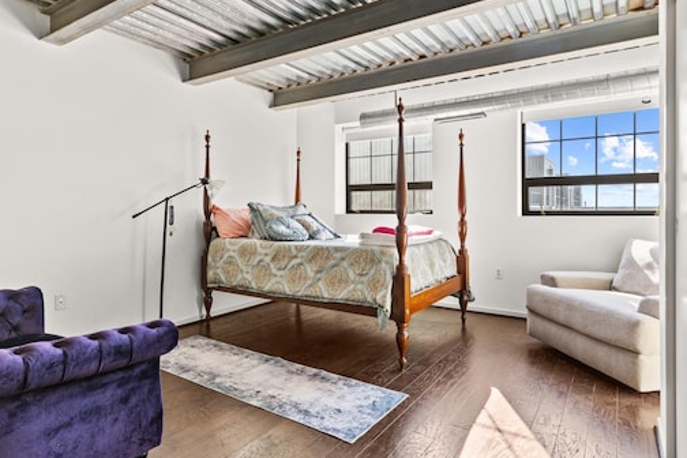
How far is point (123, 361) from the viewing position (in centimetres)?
175

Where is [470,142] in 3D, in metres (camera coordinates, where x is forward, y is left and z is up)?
(4.68, -1.41, 0.96)

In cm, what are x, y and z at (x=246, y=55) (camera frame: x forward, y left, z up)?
(378, 87, 156)

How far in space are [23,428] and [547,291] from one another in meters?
3.24

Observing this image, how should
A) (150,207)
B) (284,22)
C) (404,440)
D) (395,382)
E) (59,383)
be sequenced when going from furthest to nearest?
(150,207) > (284,22) > (395,382) > (404,440) > (59,383)

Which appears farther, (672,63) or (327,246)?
(327,246)

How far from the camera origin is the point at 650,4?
9.64ft

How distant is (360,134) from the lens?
570 centimetres

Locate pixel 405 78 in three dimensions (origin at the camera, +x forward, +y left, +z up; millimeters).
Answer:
(4201, -623, 1510)

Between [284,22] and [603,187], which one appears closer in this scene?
[284,22]

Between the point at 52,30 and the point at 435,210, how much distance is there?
3972 millimetres

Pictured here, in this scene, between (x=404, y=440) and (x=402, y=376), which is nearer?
(x=404, y=440)

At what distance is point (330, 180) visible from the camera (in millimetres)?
5774

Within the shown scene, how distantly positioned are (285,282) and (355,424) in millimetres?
1681

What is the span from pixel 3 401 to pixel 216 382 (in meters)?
1.53

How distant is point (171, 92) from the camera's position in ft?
13.8

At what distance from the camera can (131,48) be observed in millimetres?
3867

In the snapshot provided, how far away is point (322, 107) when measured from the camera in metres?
5.76

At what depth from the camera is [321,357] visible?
3.36m

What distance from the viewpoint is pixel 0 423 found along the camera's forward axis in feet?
4.84

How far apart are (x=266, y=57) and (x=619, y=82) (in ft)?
9.79

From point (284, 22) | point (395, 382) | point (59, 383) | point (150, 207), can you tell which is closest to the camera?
point (59, 383)

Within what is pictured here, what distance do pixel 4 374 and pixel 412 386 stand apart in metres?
2.15
